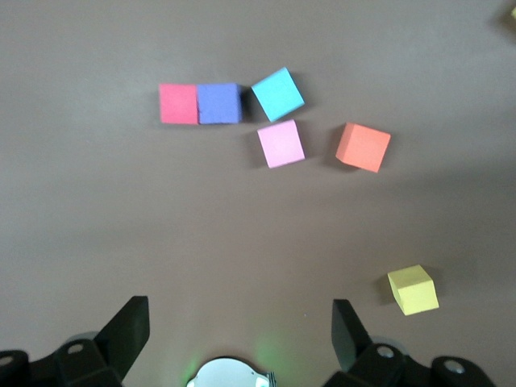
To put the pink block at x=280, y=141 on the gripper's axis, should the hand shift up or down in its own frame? up
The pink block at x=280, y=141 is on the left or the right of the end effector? right
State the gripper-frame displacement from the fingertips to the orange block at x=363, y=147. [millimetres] right: 171 / up: 112 / forward: 339
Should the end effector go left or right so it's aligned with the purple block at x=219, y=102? left
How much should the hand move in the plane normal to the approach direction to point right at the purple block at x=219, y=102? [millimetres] left: 53 / up: 179
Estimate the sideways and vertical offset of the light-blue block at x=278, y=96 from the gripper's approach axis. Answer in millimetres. right: 37 / up: 187
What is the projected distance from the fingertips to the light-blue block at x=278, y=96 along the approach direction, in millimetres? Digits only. 328
